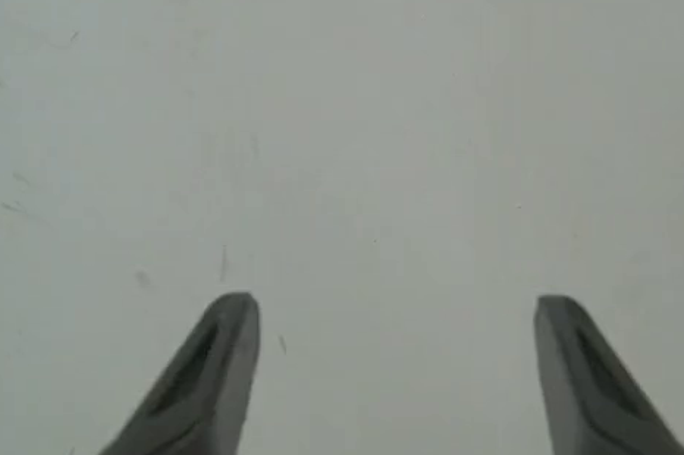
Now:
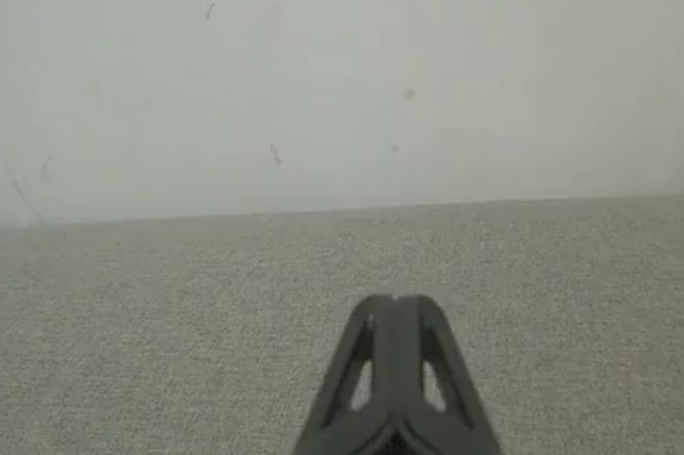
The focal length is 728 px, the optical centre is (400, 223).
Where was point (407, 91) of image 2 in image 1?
out of view
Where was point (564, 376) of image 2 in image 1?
out of view
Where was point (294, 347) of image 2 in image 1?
out of view
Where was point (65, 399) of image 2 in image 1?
out of view
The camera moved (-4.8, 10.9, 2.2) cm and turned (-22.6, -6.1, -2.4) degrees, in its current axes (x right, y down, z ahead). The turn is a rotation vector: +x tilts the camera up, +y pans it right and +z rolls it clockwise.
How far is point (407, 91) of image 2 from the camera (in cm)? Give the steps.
Same point in image 1: out of view, so can't triangulate
Estimated depth ≈ 58.8 cm
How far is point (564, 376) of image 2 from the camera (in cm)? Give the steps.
Same point in image 1: out of view, so can't triangulate
Estimated depth ≈ 30.8 cm
